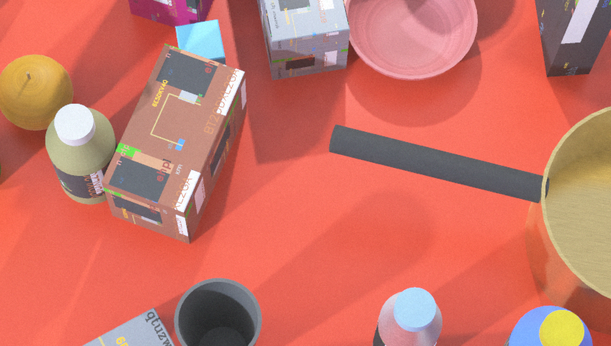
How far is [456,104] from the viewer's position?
1.254m

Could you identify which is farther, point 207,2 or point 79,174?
point 207,2

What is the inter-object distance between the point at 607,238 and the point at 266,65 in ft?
1.066

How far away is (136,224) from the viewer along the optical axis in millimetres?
1210

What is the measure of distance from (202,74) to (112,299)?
0.649ft

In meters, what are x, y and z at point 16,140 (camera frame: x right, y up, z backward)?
(-0.245, 0.027, -1.235)

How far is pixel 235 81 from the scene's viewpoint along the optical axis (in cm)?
116.7

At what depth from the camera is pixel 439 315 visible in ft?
3.577

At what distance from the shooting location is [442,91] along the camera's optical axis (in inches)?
49.52

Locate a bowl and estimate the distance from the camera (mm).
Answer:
(411, 34), 1272 mm

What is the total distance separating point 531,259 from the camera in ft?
3.918

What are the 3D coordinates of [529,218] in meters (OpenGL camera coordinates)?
(0.183, -0.037, -1.188)

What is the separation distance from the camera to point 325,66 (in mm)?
1251

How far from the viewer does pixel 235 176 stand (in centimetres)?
122.7

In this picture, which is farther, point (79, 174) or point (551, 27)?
point (551, 27)

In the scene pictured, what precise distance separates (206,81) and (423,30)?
0.217m

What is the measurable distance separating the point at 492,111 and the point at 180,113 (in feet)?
0.909
